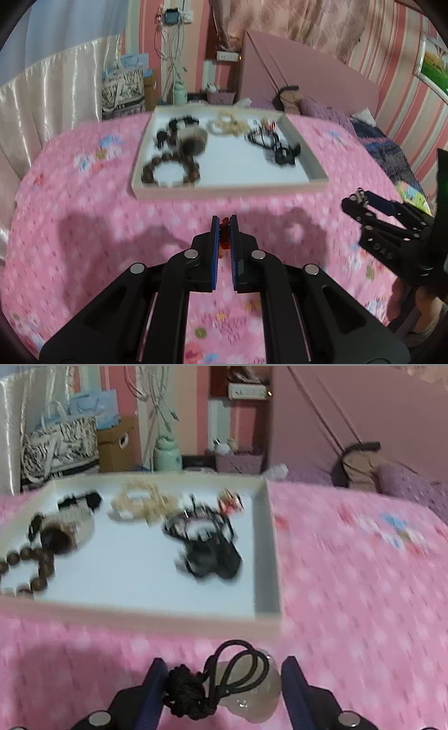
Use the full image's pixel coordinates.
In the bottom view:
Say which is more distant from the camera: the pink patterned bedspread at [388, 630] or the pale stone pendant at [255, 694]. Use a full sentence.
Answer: Between the pink patterned bedspread at [388, 630] and the pale stone pendant at [255, 694], the object deeper in the scene is the pink patterned bedspread.
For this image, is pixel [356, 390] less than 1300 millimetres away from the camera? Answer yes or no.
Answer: yes
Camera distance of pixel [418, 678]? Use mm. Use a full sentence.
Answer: Seen from the camera, pixel [418, 678] lies at a depth of 195 millimetres.
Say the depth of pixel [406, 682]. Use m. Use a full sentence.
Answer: The camera is separated from pixel [406, 682] by 0.193 metres.
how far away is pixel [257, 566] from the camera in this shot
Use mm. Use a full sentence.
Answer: Pixel [257, 566] lies at roughly 301 millimetres from the camera.
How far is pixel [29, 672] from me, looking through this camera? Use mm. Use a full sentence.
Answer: Pixel [29, 672] is at a depth of 192 millimetres.
